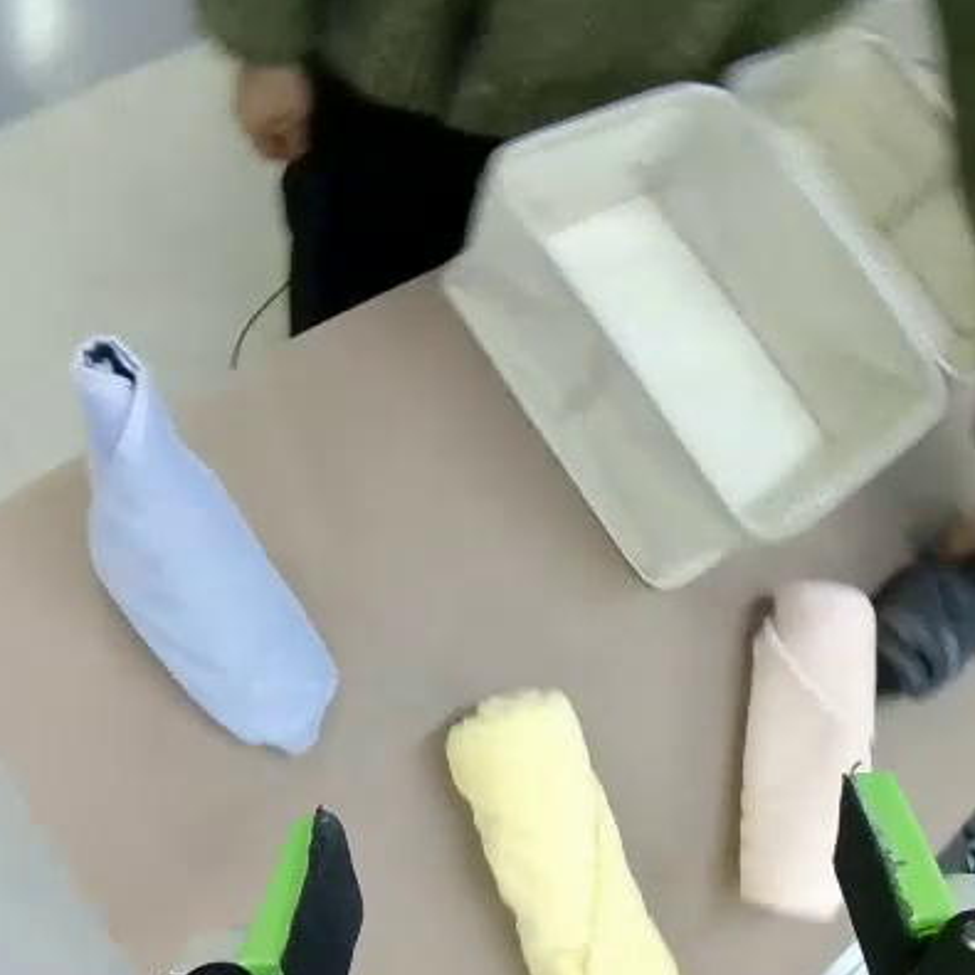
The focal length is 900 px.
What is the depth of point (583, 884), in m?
0.501
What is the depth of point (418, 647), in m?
0.602
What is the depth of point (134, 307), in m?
1.533
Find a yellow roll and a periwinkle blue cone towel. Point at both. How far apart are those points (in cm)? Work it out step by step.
Yellow roll: at (598, 961), depth ≈ 49.5 cm
Periwinkle blue cone towel: at (183, 566), depth ≈ 43.0 cm
Gap in the image plane ≈ 32.0 cm
Depth gap = 49.5 − 43.0 = 6.5 cm
Distance = √(gap in the image plane² + depth gap²) = √(32.0² + 6.5²) = 32.7 cm
